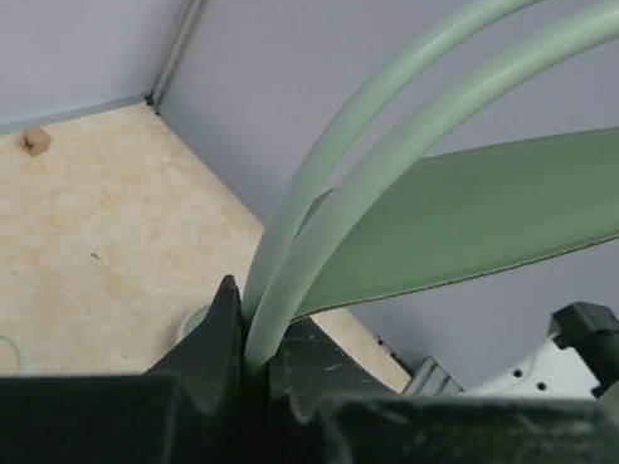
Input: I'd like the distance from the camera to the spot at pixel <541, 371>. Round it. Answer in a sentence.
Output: The camera is separated from the spot at pixel <541, 371> by 47 centimetres.
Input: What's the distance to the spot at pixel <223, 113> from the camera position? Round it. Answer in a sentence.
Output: The spot at pixel <223, 113> lies at roughly 102 centimetres from the camera.
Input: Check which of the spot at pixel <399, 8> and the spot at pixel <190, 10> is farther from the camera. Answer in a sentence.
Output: Comparing the spot at pixel <190, 10> and the spot at pixel <399, 8>, the more distant object is the spot at pixel <190, 10>.
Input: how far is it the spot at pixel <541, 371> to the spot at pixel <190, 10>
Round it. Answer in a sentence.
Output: Between the spot at pixel <541, 371> and the spot at pixel <190, 10>, the distance is 81 centimetres.
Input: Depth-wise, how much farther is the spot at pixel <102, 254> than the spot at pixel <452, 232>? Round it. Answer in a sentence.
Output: The spot at pixel <102, 254> sits deeper in the scene than the spot at pixel <452, 232>, by 65 centimetres.
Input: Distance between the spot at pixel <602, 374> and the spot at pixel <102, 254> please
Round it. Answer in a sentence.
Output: From the spot at pixel <602, 374> to the spot at pixel <102, 254> it is 61 centimetres.
